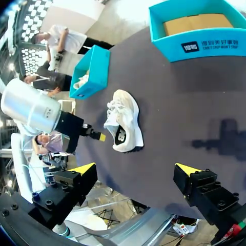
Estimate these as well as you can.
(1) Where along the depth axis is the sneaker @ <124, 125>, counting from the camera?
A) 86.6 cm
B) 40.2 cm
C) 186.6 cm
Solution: B
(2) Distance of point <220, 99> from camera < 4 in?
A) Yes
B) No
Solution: B
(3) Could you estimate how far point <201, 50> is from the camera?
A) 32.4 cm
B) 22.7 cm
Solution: B
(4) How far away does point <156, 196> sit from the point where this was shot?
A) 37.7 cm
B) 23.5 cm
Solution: A
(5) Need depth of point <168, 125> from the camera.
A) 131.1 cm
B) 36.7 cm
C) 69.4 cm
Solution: B
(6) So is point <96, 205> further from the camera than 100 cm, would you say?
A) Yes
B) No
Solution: A
